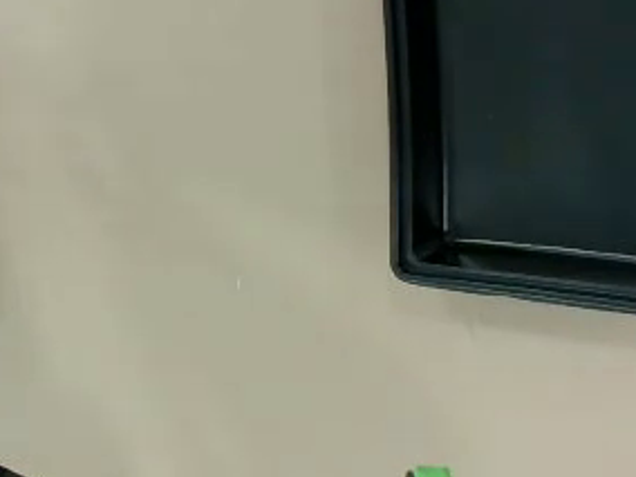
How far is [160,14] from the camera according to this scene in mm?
436

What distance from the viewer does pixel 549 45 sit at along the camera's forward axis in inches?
12.62

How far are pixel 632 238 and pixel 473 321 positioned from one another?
0.086m

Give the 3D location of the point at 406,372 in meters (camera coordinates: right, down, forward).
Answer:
(0.045, 0.065, 0.391)

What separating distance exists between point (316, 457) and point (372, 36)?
22.6 centimetres

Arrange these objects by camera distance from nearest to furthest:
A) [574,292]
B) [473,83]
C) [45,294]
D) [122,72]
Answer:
[574,292]
[473,83]
[122,72]
[45,294]

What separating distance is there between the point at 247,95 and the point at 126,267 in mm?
148

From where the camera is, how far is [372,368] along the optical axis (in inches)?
15.83

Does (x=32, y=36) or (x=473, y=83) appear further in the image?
(x=32, y=36)

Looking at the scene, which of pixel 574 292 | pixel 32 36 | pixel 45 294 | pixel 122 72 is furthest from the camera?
pixel 45 294

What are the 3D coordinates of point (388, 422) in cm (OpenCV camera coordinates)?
(3.8, 9.3, 40.3)

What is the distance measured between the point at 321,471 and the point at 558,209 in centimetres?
19.9

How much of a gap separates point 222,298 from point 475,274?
0.172 metres

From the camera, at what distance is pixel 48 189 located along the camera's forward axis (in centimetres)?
52.2

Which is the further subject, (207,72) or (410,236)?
(207,72)

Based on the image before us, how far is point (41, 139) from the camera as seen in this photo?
0.515 m

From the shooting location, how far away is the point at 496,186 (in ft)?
1.137

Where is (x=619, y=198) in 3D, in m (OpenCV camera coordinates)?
(0.125, -0.017, 0.317)

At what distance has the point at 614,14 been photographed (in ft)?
0.991

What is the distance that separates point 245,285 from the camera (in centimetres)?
43.9

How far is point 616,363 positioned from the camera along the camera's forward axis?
0.329 meters

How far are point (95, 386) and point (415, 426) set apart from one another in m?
0.247

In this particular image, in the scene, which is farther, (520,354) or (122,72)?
(122,72)
